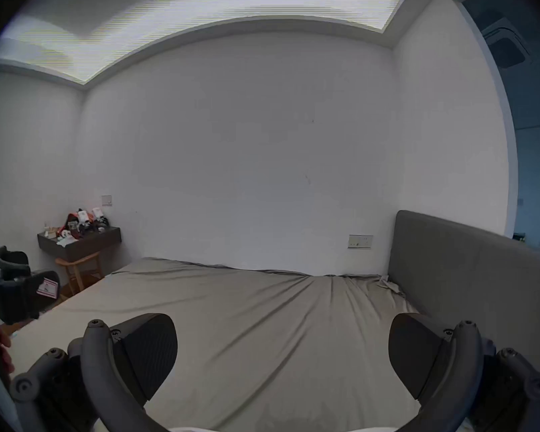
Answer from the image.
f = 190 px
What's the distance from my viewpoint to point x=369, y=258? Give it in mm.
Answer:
Somewhere near 1213 mm.
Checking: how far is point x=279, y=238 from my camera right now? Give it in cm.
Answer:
Depth: 126 cm.
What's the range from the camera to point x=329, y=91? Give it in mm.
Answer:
1085 mm.
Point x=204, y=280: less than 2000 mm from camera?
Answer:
Yes
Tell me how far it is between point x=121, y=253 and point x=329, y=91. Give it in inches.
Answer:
Approximately 86 in.
